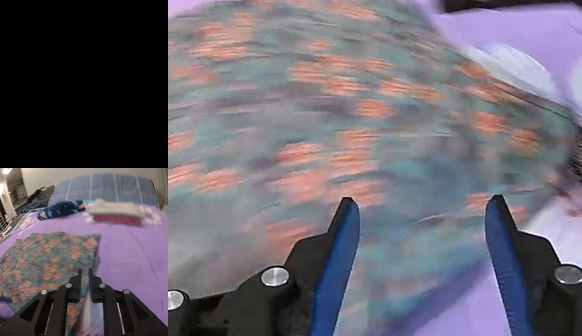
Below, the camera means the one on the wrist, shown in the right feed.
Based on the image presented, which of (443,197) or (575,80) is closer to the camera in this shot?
(443,197)

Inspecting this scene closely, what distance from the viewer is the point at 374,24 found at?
0.29 m

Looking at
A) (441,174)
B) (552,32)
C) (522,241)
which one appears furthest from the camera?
(552,32)

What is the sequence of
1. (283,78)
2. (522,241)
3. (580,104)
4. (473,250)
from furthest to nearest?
(580,104), (283,78), (473,250), (522,241)

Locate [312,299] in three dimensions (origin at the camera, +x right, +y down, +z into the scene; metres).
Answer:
(-0.015, 0.030, 0.079)

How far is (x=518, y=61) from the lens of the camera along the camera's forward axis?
292 mm

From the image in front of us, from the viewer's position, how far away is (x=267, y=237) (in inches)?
6.14

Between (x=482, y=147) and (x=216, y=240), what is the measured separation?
15.2 cm

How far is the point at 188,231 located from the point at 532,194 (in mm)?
184

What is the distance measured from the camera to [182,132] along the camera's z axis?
200 millimetres

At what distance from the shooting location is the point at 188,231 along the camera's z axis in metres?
0.15

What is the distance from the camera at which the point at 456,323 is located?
0.15 m

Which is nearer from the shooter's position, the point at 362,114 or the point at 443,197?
the point at 443,197

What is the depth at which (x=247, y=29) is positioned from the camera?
27.2 cm

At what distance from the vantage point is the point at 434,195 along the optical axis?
0.603 ft

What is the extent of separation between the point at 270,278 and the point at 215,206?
9.9cm

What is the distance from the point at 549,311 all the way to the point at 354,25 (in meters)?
0.27

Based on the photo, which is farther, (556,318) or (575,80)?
(575,80)

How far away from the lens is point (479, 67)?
0.27 metres

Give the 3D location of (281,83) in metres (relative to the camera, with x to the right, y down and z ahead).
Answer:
(-0.062, -0.053, 0.232)

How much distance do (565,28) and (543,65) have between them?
0.09 meters

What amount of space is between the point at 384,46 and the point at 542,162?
0.14m

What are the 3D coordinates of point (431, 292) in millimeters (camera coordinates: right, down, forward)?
(24, 56, 157)
